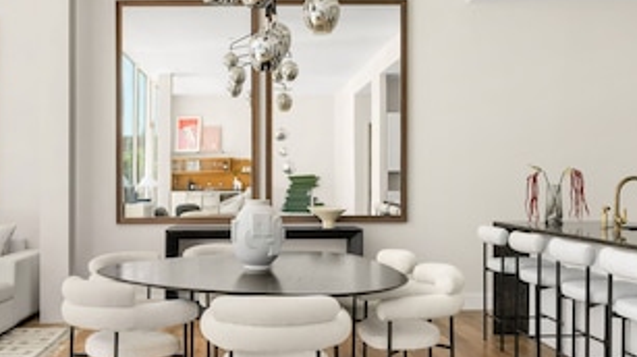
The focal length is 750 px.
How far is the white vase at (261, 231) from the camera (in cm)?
377.9
